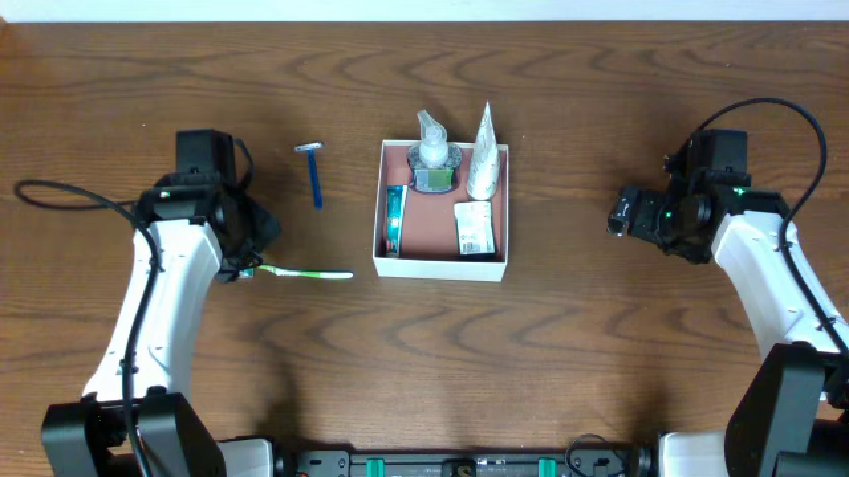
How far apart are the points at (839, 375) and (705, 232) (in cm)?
20.2
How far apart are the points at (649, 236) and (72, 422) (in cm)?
65.4
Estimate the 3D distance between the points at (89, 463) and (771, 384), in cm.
48.1
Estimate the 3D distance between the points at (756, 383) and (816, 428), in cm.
5.3
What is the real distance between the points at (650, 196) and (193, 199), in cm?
54.9
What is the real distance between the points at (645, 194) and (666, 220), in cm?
5.2
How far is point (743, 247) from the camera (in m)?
0.553
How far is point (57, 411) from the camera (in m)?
0.410
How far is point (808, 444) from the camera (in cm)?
43.3
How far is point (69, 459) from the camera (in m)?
0.408
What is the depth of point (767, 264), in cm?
52.0
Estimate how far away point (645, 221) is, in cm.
77.6
